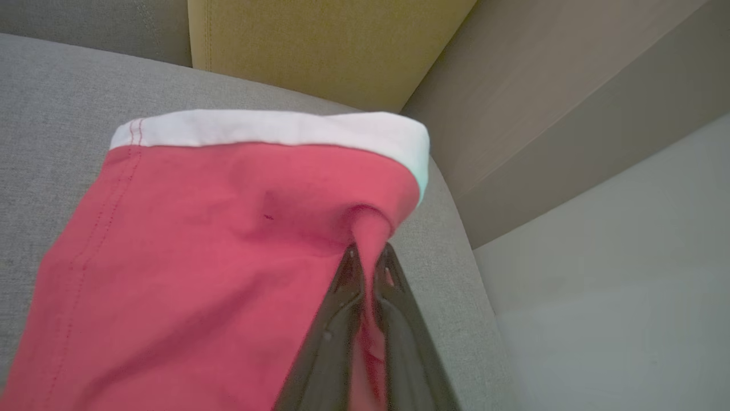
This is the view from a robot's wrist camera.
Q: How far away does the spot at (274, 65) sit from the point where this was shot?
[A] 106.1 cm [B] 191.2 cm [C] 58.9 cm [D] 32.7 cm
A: D
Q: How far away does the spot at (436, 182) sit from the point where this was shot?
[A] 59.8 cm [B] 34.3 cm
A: B
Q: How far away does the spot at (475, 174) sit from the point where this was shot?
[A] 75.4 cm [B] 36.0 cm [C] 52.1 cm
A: B
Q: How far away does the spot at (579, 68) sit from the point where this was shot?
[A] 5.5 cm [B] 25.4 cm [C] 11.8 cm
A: B
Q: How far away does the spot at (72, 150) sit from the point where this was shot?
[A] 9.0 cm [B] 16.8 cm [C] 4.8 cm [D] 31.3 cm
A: B
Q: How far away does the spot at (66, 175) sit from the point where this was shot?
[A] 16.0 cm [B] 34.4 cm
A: A
